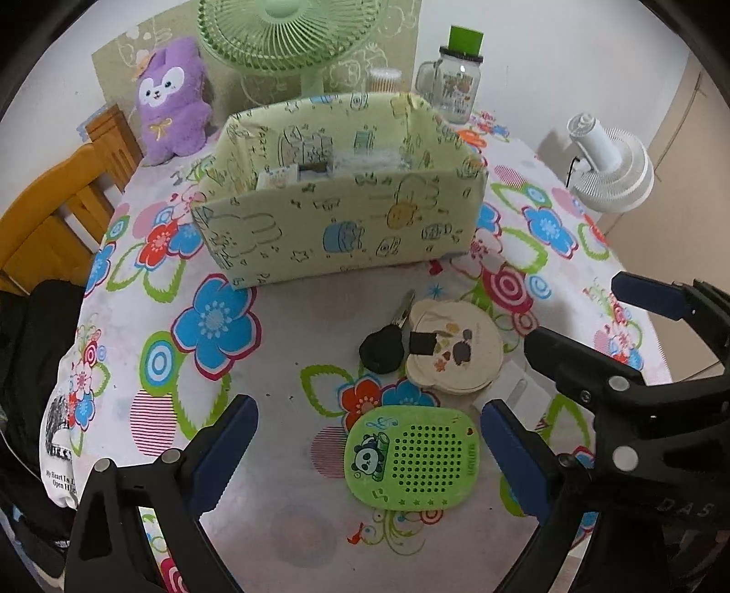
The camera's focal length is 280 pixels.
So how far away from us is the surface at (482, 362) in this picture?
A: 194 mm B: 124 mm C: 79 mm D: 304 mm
A: 194 mm
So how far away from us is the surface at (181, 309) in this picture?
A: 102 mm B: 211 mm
B: 211 mm
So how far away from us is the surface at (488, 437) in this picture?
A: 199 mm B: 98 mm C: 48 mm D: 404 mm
B: 98 mm
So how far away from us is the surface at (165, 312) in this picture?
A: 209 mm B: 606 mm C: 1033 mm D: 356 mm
A: 209 mm
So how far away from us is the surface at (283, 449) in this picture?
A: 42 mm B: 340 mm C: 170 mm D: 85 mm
C: 170 mm
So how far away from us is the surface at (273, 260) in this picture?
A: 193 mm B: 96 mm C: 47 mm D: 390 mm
A: 193 mm
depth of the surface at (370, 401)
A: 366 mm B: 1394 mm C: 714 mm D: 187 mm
D: 187 mm
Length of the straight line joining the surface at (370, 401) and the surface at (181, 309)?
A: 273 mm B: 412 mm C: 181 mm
C: 181 mm
